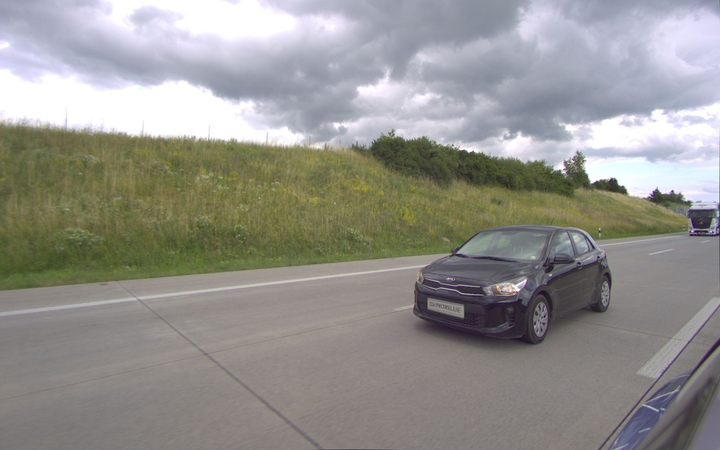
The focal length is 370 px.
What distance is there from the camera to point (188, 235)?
15003 mm

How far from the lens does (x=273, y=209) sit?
20.3 m

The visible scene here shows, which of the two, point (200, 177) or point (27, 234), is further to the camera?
point (200, 177)

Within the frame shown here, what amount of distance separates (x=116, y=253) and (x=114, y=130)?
1233 centimetres

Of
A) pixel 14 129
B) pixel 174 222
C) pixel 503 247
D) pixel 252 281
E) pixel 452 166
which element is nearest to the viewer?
pixel 503 247

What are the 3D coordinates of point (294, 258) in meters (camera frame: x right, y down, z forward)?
(-2.21, 1.36, 13.68)

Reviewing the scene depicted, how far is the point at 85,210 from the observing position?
45.6 feet

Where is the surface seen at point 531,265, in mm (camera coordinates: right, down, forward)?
(2305, 567, 4872)

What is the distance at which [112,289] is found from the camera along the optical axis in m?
8.10

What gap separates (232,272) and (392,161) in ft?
98.0

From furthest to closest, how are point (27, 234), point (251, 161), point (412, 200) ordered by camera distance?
1. point (412, 200)
2. point (251, 161)
3. point (27, 234)

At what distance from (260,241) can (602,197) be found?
8535cm

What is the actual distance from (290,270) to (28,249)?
7.90m

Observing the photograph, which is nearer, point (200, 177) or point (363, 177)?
point (200, 177)

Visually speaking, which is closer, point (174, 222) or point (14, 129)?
point (174, 222)

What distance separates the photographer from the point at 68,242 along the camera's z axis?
39.2ft

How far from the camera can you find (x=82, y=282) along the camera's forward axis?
8.98 metres

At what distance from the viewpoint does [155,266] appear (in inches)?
424

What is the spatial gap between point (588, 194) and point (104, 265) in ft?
284

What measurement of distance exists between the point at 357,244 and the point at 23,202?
1354 centimetres

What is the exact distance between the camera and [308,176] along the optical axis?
26649mm

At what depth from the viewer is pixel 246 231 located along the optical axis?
54.0 feet

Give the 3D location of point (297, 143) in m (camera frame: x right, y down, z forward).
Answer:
(-5.24, -6.74, 33.96)
